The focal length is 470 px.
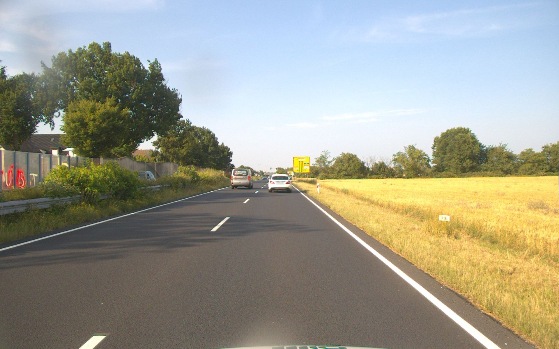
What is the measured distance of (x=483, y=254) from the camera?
9.77 metres

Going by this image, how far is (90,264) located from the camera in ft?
25.4

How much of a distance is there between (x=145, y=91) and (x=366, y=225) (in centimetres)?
6108

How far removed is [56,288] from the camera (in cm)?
613

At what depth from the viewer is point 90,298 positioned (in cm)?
565

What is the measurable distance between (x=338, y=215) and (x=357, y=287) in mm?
11074

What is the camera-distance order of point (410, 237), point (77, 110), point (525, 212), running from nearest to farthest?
1. point (410, 237)
2. point (525, 212)
3. point (77, 110)

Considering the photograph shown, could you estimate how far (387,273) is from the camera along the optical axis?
7.22 m

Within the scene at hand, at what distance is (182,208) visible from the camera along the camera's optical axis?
64.8 feet

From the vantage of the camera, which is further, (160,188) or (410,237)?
(160,188)

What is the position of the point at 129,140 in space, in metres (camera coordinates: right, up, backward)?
(-25.58, 5.01, -78.09)

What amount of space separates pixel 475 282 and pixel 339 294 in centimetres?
195

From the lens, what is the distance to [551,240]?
13090mm

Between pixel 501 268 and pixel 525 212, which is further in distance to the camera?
pixel 525 212

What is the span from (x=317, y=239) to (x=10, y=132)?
137ft

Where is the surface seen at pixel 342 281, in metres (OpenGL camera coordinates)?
(0.84, -1.50, -6.77)

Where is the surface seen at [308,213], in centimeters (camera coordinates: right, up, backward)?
(96, -155, -1821)

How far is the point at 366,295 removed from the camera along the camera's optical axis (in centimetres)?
607

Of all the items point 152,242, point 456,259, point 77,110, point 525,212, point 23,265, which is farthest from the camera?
point 77,110

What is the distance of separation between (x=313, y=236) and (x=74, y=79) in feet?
211

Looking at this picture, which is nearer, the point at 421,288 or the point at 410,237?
the point at 421,288

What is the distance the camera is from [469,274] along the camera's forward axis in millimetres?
6891

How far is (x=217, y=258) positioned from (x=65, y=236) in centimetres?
470
